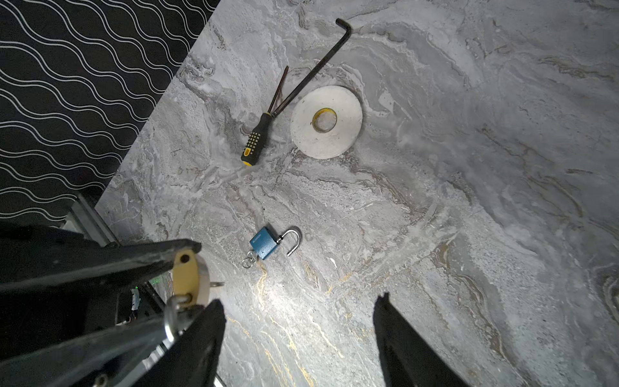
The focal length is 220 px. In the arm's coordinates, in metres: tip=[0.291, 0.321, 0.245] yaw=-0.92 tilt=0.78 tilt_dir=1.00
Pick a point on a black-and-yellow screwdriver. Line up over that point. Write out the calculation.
Black-and-yellow screwdriver: at (256, 140)
Spot straight below the gripper: (348, 267)
Offset right in the picture ≈ -0.140 m
Offset up in the picture ≈ 0.193 m
Picture right, in the arm's axes = (cos(yaw), sin(yaw)) = (cos(-0.92), sin(-0.92)) = (0.606, -0.796)
Picture up, in the arm's axes = (-sin(yaw), cos(yaw)) = (0.796, 0.606)
Move = offset right × picture right + offset up × picture up = -0.140 × (0.606, -0.796) + 0.193 × (0.796, 0.606) = (0.069, 0.228) m
New position = tip + move = (0.291, 0.321) + (0.069, 0.228) = (0.360, 0.549) m
Distance to move = √(0.069² + 0.228²) = 0.238 m
Lined up already (within 0.02 m)? 0.238 ≥ 0.02, so no
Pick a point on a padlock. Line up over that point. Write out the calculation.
Padlock: at (263, 242)
Spot straight below the gripper: (348, 267)
Offset right in the picture ≈ -0.128 m
Offset up in the picture ≈ 0.033 m
Picture right, in the arm's axes = (cos(yaw), sin(yaw)) = (cos(-0.92), sin(-0.92)) = (0.606, -0.796)
Picture up, in the arm's axes = (-sin(yaw), cos(yaw)) = (0.796, 0.606)
Move = offset right × picture right + offset up × picture up = -0.128 × (0.606, -0.796) + 0.033 × (0.796, 0.606) = (-0.051, 0.122) m
New position = tip + move = (0.291, 0.321) + (-0.051, 0.122) = (0.240, 0.443) m
Distance to move = √((-0.051)² + 0.122²) = 0.132 m
Lined up already (within 0.02 m)? 0.132 ≥ 0.02, so no
